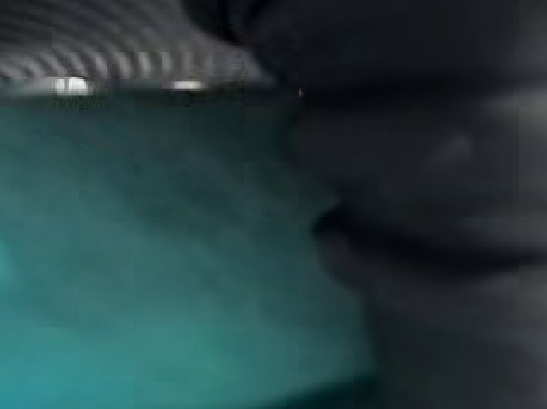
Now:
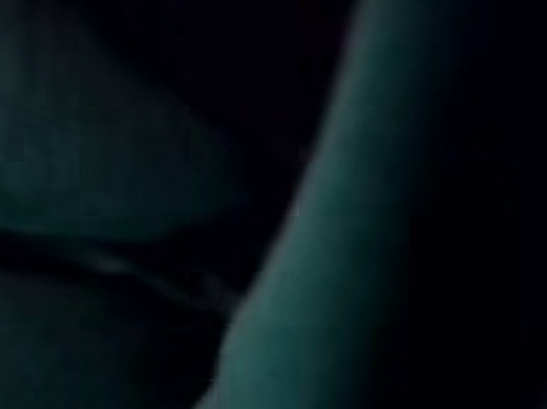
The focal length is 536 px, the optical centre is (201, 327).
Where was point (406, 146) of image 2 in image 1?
moved
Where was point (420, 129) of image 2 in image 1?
moved
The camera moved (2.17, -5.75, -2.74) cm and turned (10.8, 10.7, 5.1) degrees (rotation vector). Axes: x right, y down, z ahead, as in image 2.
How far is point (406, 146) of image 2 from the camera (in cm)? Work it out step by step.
Same point in image 1: it moved, so can't triangulate
Estimated depth ≈ 4.6 cm
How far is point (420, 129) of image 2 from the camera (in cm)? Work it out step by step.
Same point in image 1: it moved, so can't triangulate
Estimated depth ≈ 4.5 cm
